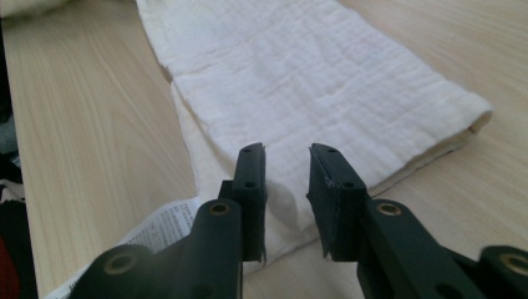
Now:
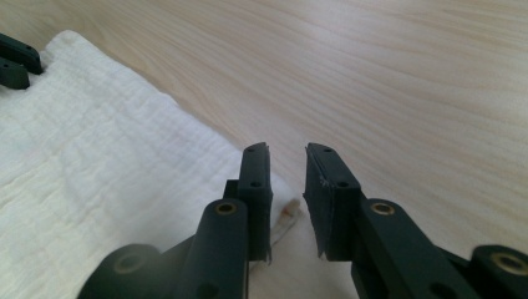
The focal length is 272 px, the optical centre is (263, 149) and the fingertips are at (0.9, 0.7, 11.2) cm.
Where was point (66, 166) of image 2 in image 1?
[258, 51]
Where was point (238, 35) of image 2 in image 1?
out of view
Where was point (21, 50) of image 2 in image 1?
out of view
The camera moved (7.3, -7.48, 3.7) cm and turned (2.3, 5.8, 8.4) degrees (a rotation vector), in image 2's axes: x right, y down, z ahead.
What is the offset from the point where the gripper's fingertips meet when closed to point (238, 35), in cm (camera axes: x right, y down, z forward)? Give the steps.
Match in image 1: out of view, so can't triangulate
Depth ≈ 21.9 cm
Right of the camera = (x - centre x) * depth / focal length = (238 - 263) * 21.9 / 272 = -2.0 cm
Down from the camera = (y - centre y) * depth / focal length = (35 - 149) * 21.9 / 272 = -9.2 cm
Offset = (right, down, depth) - fingertips = (-2.0, -9.2, 21.9) - (0.9, 0.7, 11.2) = (-2.9, -9.9, 10.7) cm
Would the fingertips close on that exact spot? no
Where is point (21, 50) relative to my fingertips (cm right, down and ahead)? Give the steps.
Match in image 1: out of view, so can't triangulate
Depth ≈ 22.1 cm
Right of the camera = (x - centre x) * depth / focal length = (21 - 263) * 22.1 / 272 = -19.7 cm
Down from the camera = (y - centre y) * depth / focal length = (50 - 149) * 22.1 / 272 = -8.0 cm
Offset = (right, down, depth) - fingertips = (-19.7, -8.0, 22.1) - (0.9, 0.7, 11.2) = (-20.6, -8.7, 10.9) cm
Would the fingertips close on that exact spot? no
